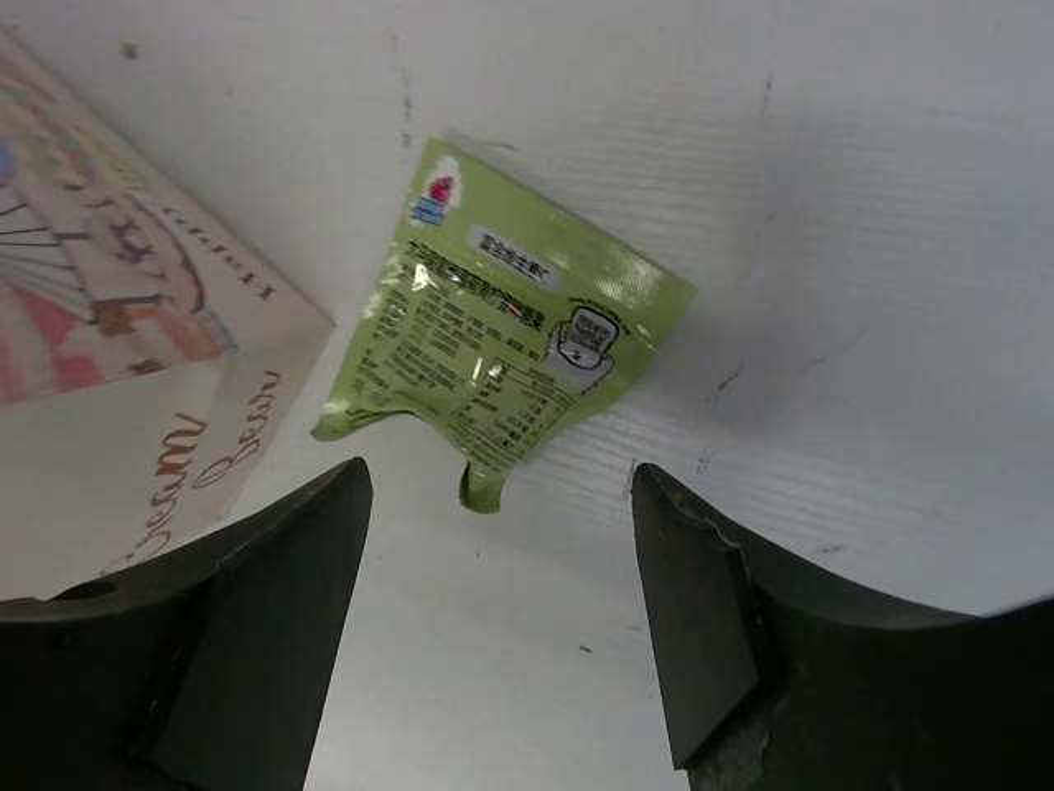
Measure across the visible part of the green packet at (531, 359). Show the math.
Physical size ≈ 8.8 cm
Opposite edges: (375, 288), (616, 398)
Apparent size = √((616 − 375)² + (398 − 288)²) = 265 px
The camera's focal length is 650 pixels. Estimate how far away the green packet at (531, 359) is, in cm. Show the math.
Distance = focal length × physical size ÷ apparent size = 650 × 8.8 ÷ 265 = 21.6 cm
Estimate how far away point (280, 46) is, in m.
0.207
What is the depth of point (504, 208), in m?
0.191
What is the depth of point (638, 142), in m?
0.181
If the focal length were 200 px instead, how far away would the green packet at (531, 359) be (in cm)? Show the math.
Distance = focal length × physical size ÷ apparent size = 200 × 8.8 ÷ 265 = 6.6 cm
